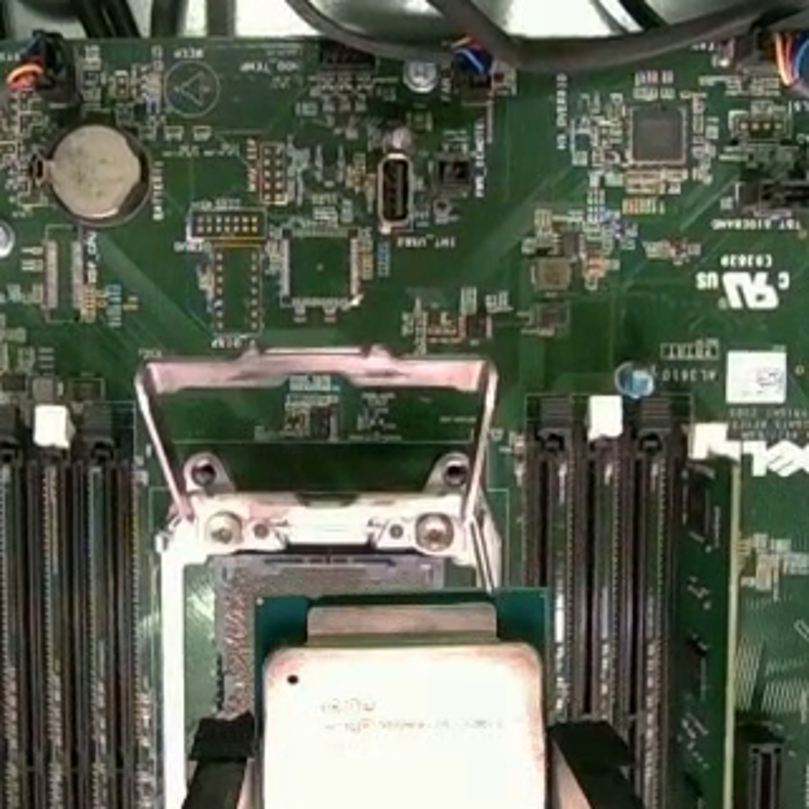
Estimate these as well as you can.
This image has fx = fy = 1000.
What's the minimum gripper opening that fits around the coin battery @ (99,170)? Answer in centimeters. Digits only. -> 2.4
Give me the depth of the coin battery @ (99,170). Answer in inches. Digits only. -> 8.5
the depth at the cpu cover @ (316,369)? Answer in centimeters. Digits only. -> 22.1
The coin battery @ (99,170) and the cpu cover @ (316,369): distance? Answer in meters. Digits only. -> 0.064
